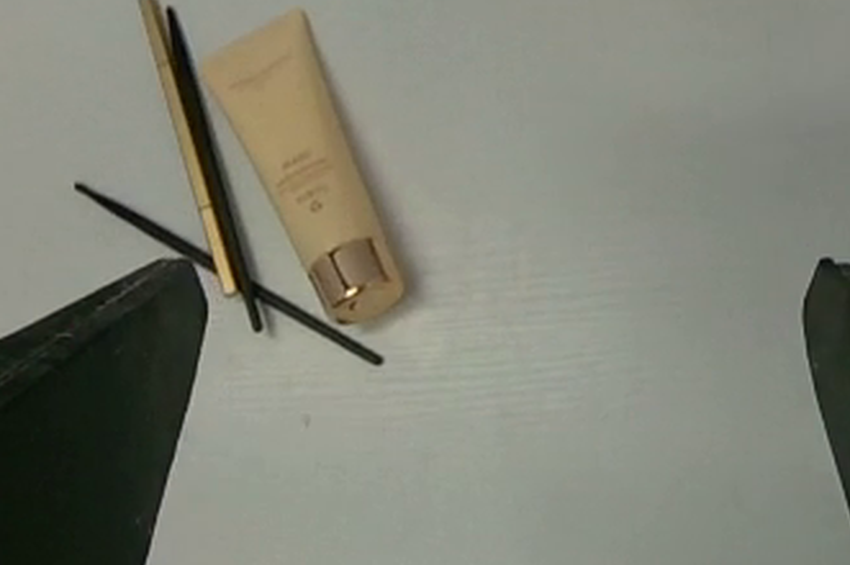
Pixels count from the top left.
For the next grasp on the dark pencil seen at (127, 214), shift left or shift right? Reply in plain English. Looks like left.
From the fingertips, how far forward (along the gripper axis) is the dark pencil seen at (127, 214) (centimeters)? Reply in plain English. That'd be 18.1 cm.
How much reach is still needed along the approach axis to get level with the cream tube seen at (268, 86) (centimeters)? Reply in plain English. 22.2 cm ahead.
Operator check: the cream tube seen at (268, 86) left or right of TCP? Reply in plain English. Left, I think.
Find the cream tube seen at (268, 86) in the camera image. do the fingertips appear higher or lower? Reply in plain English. In the camera image, the fingertips appear lower than the cream tube seen at (268, 86).
